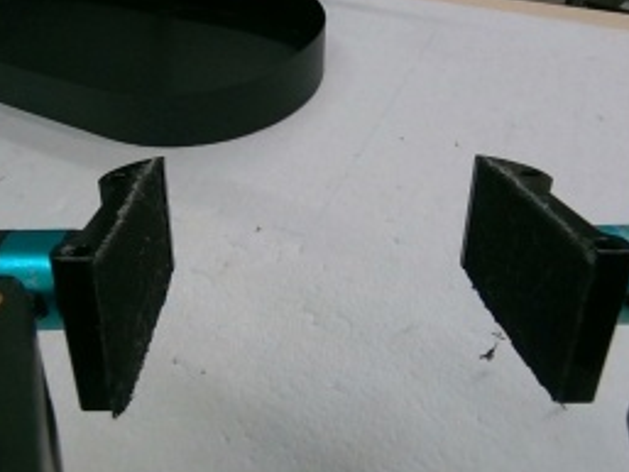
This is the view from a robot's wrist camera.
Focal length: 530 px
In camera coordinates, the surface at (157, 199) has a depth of 0.098 m.
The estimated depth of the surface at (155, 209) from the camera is 0.097 m.
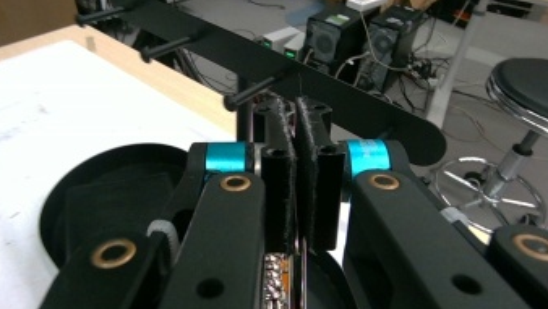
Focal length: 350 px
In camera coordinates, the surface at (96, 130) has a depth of 0.424 m.
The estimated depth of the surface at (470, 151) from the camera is 1.502 m.
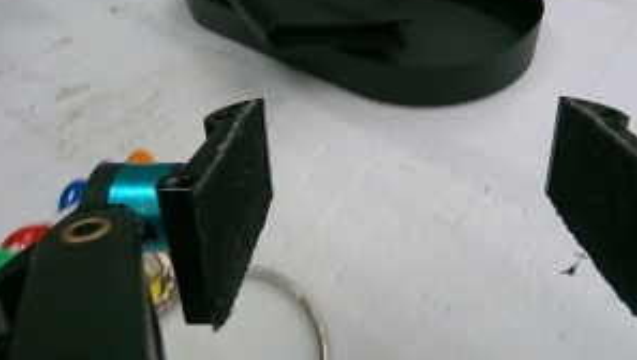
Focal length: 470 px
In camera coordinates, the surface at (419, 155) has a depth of 0.244 m.
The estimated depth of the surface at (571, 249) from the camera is 0.193 m.
